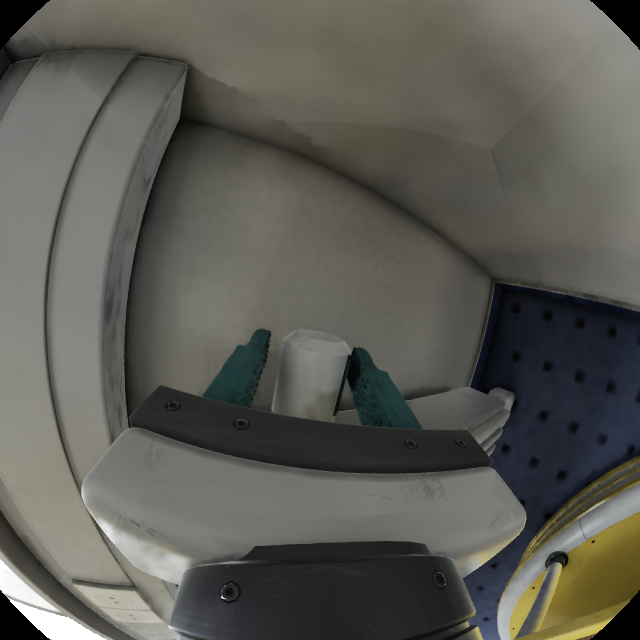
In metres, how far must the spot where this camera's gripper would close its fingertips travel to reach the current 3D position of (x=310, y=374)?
0.05

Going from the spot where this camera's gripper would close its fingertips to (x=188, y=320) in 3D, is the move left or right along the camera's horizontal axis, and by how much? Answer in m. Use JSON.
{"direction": "left", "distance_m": 0.102}

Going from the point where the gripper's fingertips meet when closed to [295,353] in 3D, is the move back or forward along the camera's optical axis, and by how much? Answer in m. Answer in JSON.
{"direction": "back", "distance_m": 0.047}

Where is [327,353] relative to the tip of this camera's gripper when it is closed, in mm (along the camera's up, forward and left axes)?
(7, -50, -12)

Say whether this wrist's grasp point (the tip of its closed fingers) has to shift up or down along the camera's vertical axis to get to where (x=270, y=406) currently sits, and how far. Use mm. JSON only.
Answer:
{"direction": "down", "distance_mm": 65}

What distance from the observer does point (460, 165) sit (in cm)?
15.5

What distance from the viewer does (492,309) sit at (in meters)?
0.50

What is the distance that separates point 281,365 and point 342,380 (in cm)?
3.7

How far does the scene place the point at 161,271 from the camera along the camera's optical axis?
0.17 metres

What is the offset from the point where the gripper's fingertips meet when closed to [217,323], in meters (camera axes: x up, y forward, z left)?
(0.022, 0.021, 0.080)

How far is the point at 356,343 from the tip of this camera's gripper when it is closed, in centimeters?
12.1

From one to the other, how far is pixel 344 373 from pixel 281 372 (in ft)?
0.12

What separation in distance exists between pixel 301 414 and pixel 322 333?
53mm

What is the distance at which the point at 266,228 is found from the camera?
21.0cm

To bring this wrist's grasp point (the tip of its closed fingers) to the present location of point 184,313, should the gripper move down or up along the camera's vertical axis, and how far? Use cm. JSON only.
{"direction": "up", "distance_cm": 3.0}

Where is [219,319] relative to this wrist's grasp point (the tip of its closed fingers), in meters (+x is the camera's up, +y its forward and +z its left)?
(0.025, 0.021, 0.079)

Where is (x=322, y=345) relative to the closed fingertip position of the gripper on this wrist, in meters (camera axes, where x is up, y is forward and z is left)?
(0.011, -0.047, -0.009)

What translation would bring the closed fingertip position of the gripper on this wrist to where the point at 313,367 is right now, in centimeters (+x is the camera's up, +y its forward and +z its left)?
(-0.1, -5.0, -0.4)

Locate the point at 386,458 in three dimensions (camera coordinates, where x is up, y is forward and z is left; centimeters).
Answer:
(-3.8, 6.0, -1.8)

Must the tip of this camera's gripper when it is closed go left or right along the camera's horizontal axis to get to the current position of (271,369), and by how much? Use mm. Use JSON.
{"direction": "left", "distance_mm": 40}
